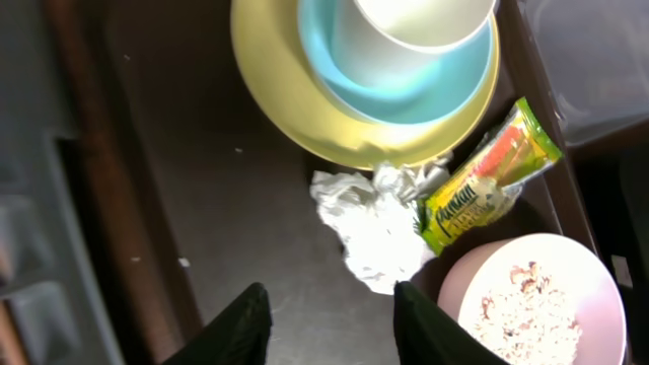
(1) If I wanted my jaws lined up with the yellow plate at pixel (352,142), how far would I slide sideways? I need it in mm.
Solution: Right: 18 mm
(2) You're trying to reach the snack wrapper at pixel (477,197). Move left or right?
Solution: Right
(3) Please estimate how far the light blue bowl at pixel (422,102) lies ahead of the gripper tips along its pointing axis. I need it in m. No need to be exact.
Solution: 0.13 m
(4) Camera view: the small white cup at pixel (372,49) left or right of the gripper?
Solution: Right
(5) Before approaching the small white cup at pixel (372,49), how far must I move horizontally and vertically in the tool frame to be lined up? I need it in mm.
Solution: Right: 23 mm / up: 60 mm
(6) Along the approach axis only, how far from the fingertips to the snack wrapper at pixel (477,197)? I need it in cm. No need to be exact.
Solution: 14 cm
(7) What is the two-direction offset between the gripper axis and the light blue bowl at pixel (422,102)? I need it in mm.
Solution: Right: 59 mm / up: 27 mm
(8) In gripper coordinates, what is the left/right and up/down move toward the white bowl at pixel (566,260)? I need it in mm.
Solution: Right: 163 mm / down: 72 mm
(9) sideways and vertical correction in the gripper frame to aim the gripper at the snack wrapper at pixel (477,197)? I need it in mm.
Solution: Right: 109 mm / down: 41 mm
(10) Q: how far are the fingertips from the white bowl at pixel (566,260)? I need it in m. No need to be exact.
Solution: 0.21 m
